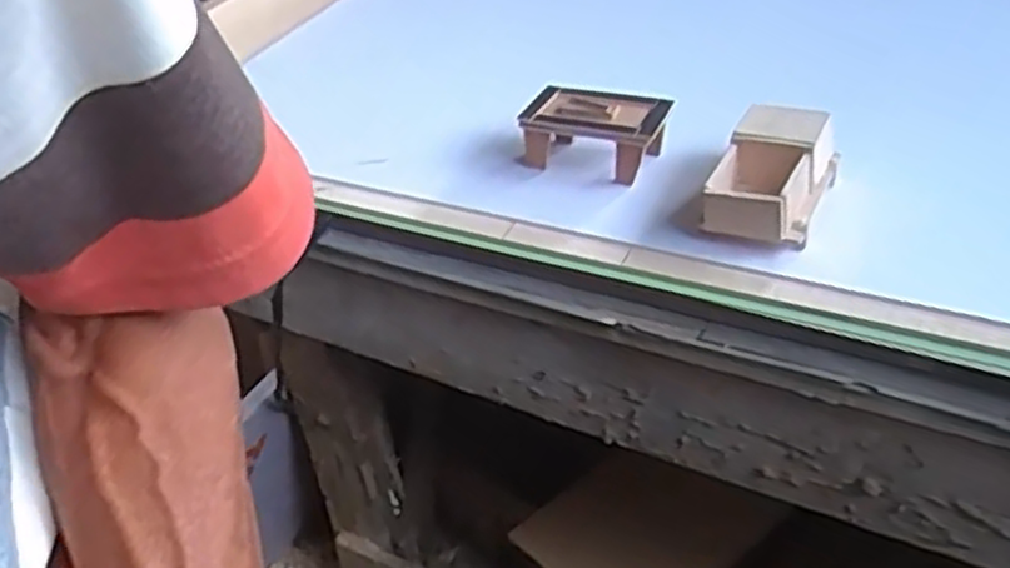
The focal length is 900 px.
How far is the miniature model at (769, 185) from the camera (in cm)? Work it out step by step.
Opposite edges: (772, 104), (772, 245)
True span ≈ 10.4 cm
Apparent span = 245 - 104 = 141 px
Depth = focal length * true span / apparent span = 900 * 10.4 / 141 = 66.4 cm
